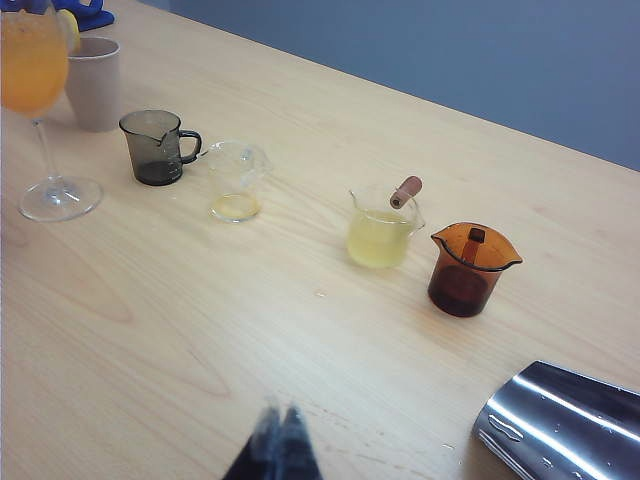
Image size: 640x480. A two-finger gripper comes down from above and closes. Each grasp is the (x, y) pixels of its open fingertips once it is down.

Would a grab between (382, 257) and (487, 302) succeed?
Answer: No

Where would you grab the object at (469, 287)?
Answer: [[416, 250], [520, 292]]

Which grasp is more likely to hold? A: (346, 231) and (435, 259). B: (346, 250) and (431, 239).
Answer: B

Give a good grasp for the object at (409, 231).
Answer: [[339, 218], [408, 253]]

